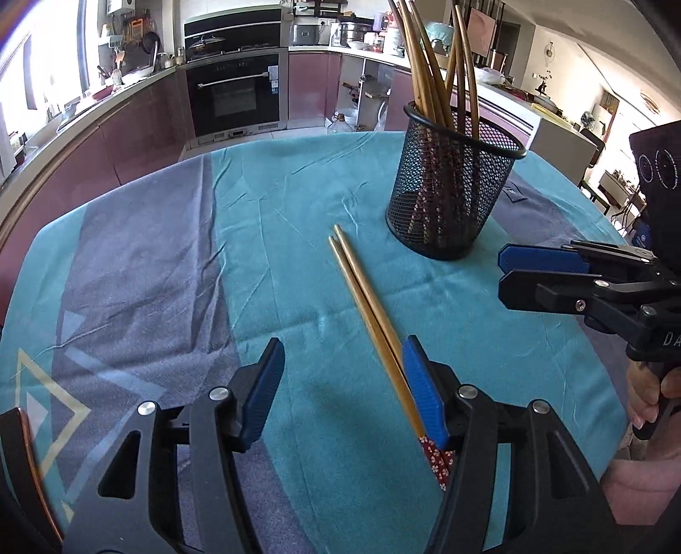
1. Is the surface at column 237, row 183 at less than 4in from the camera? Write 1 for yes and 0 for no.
0
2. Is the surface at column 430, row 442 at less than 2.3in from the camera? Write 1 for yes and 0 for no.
0
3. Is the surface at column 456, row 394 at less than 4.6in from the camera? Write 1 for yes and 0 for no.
1
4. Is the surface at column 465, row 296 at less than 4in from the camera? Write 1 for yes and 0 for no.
0
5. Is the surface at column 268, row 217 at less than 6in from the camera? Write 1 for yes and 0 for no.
0
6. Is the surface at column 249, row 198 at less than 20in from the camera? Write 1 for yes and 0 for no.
1
